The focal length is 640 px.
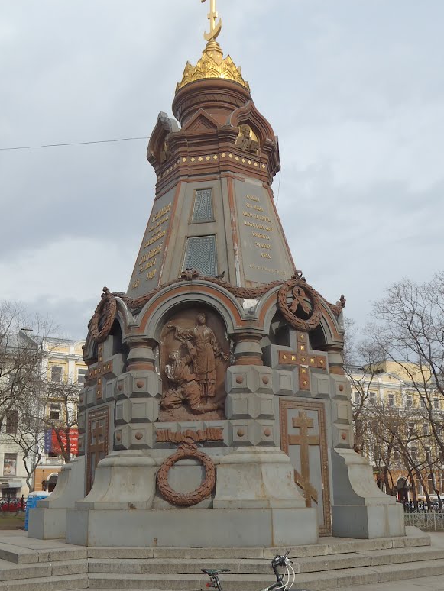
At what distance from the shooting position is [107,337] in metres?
13.4

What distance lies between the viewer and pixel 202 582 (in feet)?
28.5

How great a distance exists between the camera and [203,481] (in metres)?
10.8

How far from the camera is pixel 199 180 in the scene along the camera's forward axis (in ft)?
47.8

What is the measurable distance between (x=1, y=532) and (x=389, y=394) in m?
41.8

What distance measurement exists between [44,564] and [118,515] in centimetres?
159

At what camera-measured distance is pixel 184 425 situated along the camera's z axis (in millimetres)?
11580

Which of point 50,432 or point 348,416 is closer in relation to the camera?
point 348,416

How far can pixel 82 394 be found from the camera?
14.9m

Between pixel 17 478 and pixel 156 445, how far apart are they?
1876 inches

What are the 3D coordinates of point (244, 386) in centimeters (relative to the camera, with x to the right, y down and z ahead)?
(41, 163, 1141)

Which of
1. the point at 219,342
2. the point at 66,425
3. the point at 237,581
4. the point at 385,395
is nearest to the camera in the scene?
the point at 237,581

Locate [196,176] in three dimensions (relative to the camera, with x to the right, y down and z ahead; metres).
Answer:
(-0.57, -2.68, 14.64)

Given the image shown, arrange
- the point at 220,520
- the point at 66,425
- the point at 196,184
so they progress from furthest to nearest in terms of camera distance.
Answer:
the point at 66,425 → the point at 196,184 → the point at 220,520

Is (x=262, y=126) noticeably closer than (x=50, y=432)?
Yes

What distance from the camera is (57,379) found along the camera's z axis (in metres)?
46.8

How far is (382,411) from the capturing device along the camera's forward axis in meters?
35.5

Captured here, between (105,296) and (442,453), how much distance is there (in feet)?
74.2

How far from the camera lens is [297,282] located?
12.9m

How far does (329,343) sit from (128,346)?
409 cm

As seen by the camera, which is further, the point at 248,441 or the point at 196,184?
the point at 196,184

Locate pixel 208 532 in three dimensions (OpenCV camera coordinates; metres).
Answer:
(-0.22, 3.81, 10.14)

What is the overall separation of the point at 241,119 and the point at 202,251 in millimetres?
3499
